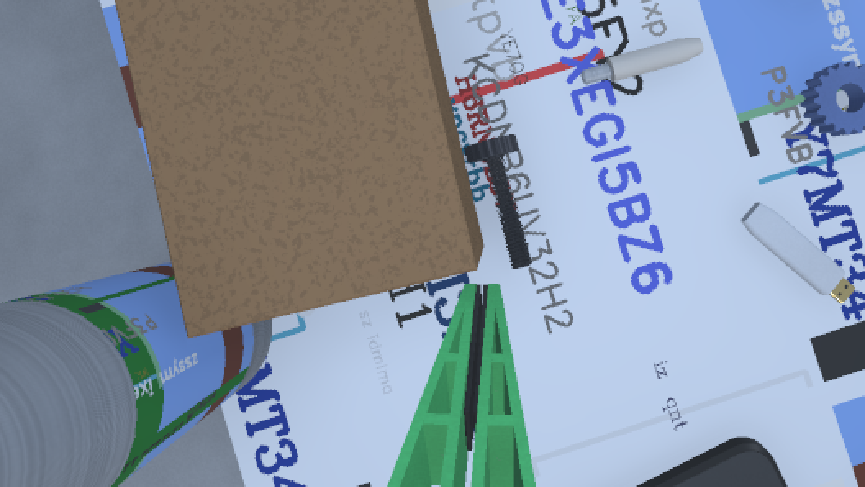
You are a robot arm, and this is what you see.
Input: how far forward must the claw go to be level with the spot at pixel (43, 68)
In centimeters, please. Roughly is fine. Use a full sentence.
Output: Looking down the gripper's axis, the fingertips are behind the spot at pixel (43, 68) by 8 centimeters.
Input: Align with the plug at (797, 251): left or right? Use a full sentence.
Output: To bring the tool in line with the plug at (797, 251), nudge it right.
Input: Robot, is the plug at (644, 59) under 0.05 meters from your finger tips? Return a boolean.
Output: False
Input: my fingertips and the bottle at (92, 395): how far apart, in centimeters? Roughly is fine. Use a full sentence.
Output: Distance from the claw tips to the bottle at (92, 395) is estimated at 9 centimeters.
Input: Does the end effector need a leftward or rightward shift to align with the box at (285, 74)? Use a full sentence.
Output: Aligning the TCP with the box at (285, 74) requires a shift to the left.
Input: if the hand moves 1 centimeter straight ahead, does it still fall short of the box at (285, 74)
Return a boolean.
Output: True
